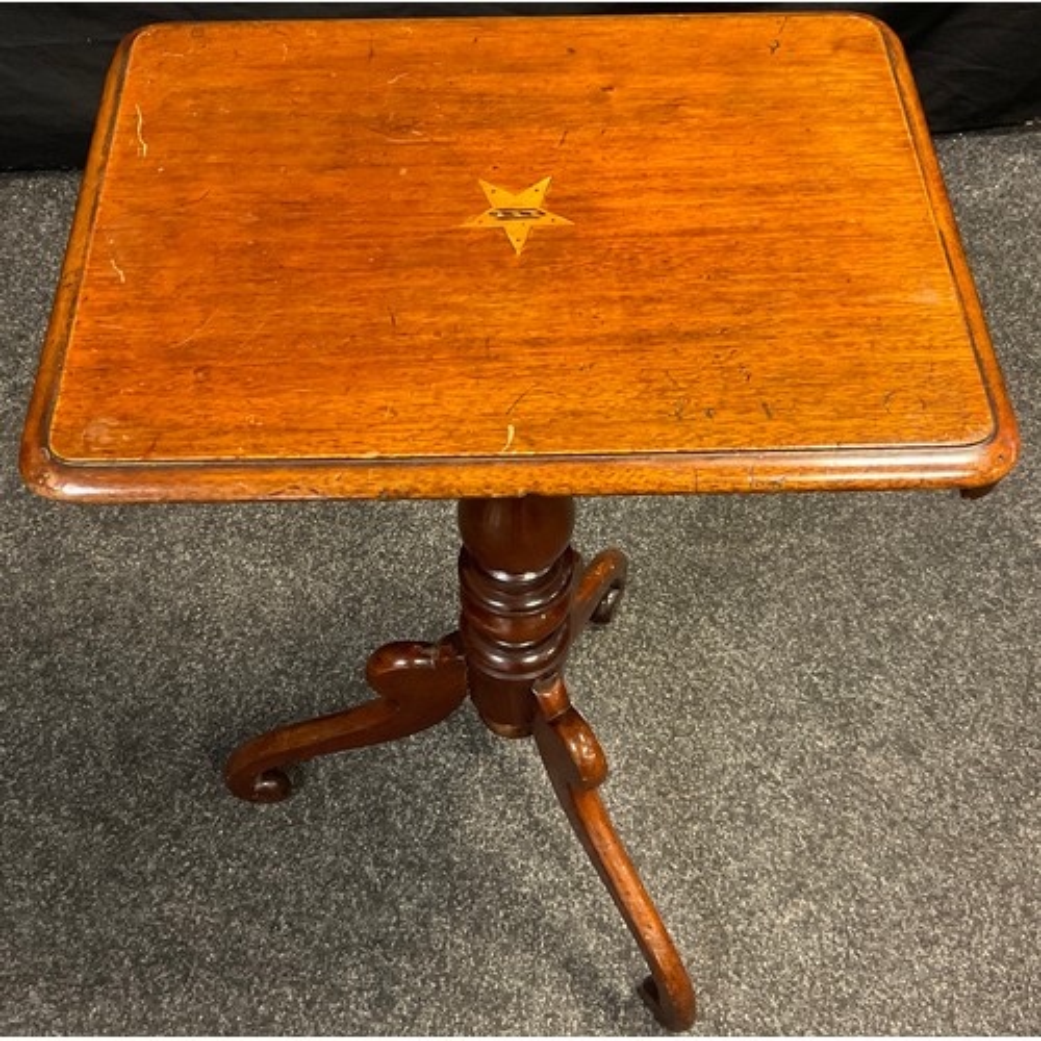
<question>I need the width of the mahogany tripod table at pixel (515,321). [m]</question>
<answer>0.57 m.</answer>
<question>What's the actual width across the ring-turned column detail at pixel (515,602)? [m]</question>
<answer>0.08 m.</answer>
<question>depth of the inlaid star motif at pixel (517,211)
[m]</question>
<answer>1.22 m.</answer>
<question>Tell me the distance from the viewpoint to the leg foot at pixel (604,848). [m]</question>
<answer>1.48 m.</answer>
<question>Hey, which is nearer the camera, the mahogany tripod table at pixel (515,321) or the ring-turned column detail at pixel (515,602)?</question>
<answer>The mahogany tripod table.</answer>
